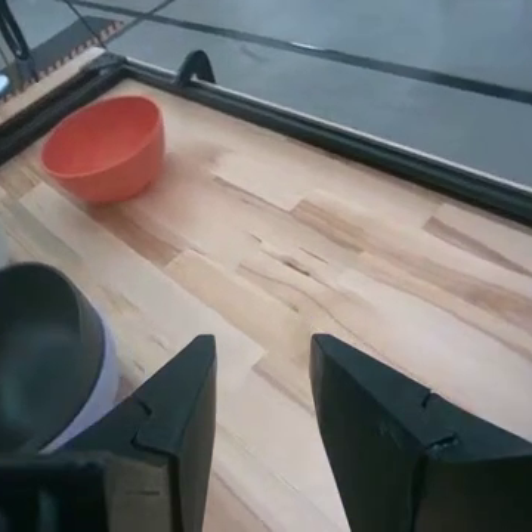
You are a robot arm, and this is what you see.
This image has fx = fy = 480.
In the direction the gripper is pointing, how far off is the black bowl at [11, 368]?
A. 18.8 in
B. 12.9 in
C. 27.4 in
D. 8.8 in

D

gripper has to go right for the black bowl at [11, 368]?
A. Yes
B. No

B

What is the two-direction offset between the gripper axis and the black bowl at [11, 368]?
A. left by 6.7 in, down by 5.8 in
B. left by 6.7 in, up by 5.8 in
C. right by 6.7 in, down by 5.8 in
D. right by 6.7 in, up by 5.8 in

A

